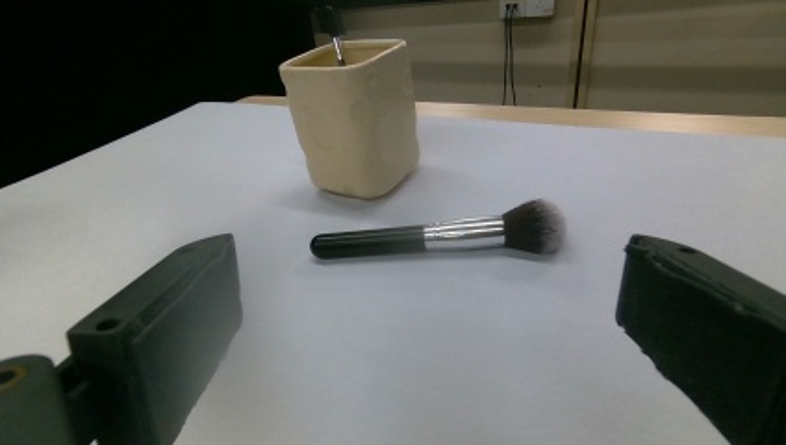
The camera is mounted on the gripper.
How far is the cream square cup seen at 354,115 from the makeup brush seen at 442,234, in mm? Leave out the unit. 104
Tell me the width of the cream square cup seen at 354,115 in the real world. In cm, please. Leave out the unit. 9.6
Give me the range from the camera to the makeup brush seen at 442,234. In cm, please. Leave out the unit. 25.7
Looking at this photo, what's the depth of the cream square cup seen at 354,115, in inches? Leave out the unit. 11.1
